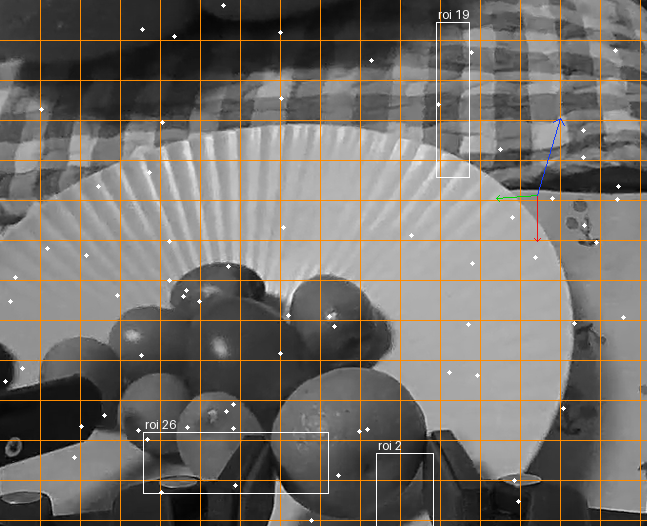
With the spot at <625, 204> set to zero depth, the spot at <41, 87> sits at 9.0 cm.
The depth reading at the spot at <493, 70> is 31.0 cm.
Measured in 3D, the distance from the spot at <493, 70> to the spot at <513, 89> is 1.6 cm.
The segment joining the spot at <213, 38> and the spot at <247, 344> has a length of 19.5 cm.
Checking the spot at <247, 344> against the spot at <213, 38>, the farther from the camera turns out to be the spot at <213, 38>.
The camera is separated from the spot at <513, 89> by 30.1 cm.
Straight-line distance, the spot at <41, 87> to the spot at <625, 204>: 28.8 cm.
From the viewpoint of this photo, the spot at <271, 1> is 30.7 cm away.
